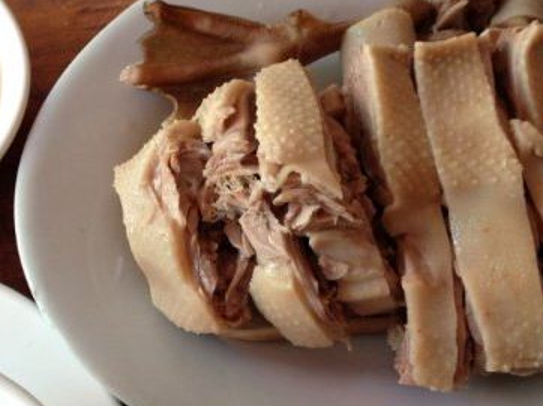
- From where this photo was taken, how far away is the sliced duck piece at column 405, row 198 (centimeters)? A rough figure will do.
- Looking through the camera, the sliced duck piece at column 405, row 198 is about 41 cm away.
